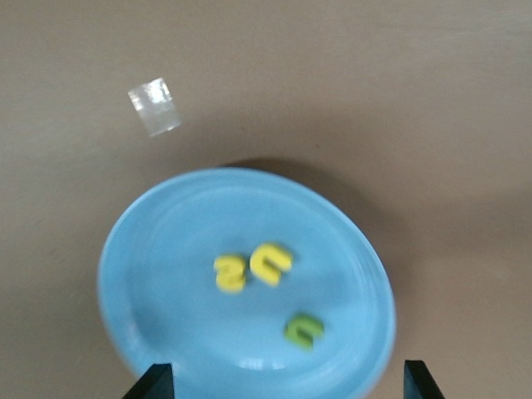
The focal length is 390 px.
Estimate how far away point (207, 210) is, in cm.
24.8
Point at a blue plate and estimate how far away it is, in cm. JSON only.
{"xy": [244, 379], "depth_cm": 29.3}
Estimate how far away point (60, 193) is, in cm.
26.4
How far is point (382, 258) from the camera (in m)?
0.26
